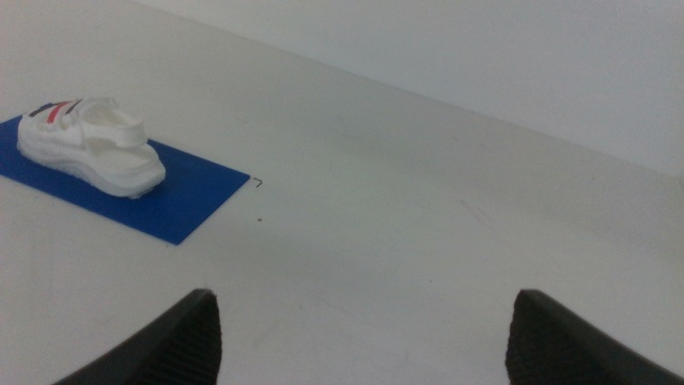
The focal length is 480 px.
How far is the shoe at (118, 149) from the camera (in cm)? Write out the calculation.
True span ≈ 10.5 cm
Endpoints: (32, 112), (165, 170)
Span in the image = √((165 − 32)² + (170 − 112)²) = 145 px
Distance = focal length × true span / span in the image = 480 × 10.5 / 145 = 34.8 cm
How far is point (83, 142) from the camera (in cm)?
34.1
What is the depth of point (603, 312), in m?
0.35
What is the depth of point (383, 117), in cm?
55.4
